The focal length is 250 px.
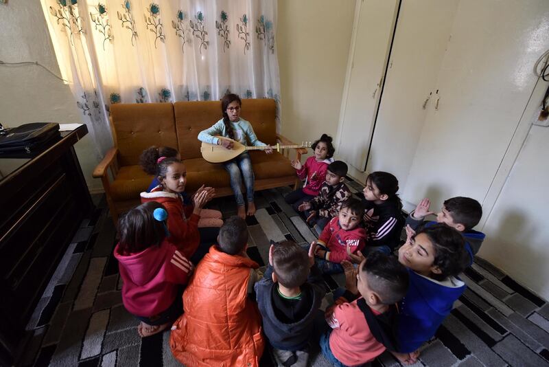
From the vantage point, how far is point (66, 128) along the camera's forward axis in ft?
5.79

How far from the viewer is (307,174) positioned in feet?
7.25

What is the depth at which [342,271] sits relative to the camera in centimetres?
160

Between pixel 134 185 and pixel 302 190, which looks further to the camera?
pixel 302 190

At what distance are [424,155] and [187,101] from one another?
2226 mm

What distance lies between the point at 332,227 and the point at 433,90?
1.48 metres

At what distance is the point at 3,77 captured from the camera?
1.85 m

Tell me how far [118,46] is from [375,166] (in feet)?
8.85

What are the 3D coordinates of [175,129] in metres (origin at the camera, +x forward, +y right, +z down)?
(2.23, -0.90, -0.49)

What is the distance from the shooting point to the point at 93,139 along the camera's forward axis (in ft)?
7.04

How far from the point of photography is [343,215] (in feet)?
4.89

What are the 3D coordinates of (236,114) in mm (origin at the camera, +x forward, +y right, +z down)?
(2137, -332, -601)

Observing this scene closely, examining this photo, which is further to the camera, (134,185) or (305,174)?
(305,174)

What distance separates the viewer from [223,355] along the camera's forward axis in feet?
3.29

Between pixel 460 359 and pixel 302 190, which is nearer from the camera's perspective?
pixel 460 359

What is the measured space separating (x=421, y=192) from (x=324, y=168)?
3.11 feet

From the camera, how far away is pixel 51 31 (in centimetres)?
187

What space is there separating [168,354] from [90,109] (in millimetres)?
2010

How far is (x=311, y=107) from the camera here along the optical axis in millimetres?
2988

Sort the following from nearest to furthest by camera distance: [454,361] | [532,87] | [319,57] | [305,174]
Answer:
[454,361]
[532,87]
[305,174]
[319,57]

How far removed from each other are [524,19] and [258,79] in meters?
1.99

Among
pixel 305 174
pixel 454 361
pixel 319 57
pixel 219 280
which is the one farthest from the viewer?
pixel 319 57

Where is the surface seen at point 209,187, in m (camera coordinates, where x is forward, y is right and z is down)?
(1.83, -0.48, 0.03)
